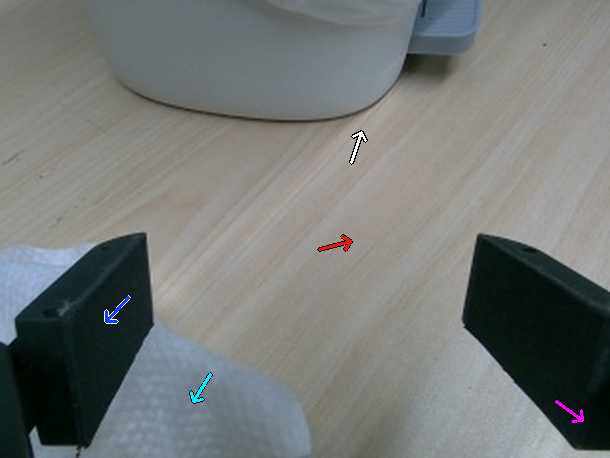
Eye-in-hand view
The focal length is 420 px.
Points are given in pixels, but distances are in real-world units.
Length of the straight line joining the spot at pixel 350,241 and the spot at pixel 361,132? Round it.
7 centimetres
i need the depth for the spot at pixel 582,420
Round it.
7 centimetres
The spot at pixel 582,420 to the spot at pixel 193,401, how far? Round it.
10 centimetres
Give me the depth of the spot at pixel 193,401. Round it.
12 centimetres
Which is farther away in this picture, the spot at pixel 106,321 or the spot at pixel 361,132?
the spot at pixel 361,132
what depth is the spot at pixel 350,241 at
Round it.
18 centimetres
